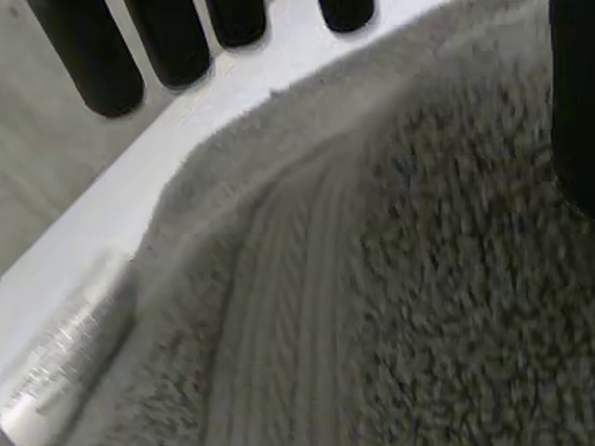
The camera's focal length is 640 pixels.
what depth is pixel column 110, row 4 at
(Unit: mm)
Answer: around 599mm
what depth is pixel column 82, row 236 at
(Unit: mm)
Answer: around 464mm
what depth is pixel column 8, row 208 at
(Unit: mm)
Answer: around 540mm
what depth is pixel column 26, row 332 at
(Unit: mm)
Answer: around 381mm
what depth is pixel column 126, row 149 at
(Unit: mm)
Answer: around 595mm
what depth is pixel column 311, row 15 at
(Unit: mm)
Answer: around 513mm
